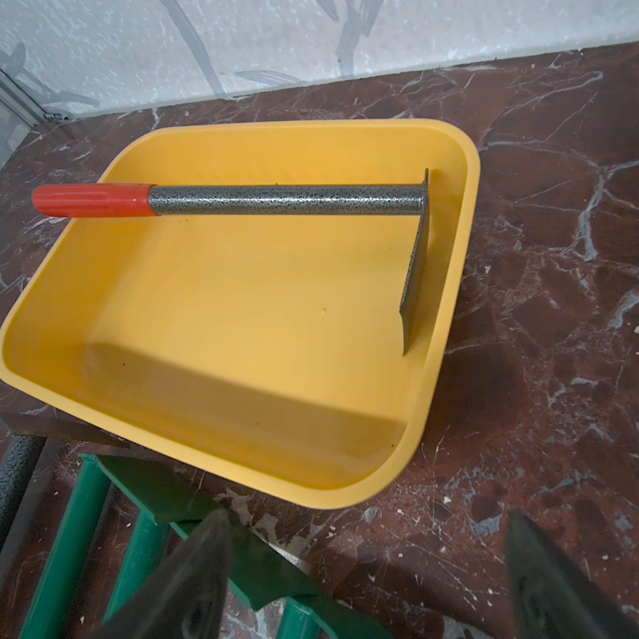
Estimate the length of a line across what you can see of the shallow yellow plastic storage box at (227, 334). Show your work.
Physical size ≈ 25.1 cm
Opposite edges: (182, 460), (305, 121)
Apparent size = √((305 - 182)² + (460 - 121)²) = 361 px
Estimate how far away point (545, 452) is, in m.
0.22
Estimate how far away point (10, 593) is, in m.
0.28
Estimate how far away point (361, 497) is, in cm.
16.9
